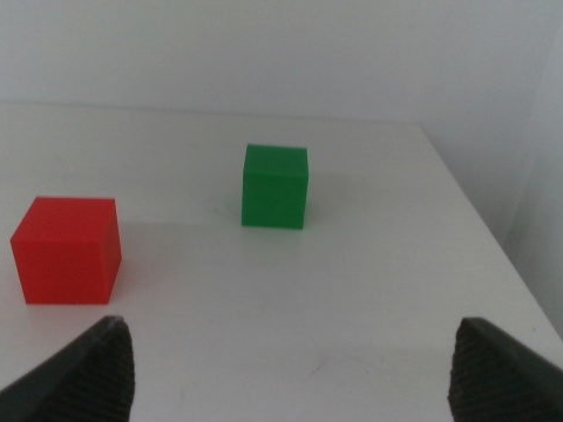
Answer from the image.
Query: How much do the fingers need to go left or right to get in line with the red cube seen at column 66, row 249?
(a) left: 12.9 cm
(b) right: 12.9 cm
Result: a
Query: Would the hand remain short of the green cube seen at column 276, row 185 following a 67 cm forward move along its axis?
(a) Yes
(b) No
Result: b
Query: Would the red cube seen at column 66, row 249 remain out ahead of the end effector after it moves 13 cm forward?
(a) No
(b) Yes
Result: b
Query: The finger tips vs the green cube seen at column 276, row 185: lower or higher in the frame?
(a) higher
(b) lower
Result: b
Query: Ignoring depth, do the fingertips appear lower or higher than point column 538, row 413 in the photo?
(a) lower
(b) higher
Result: b
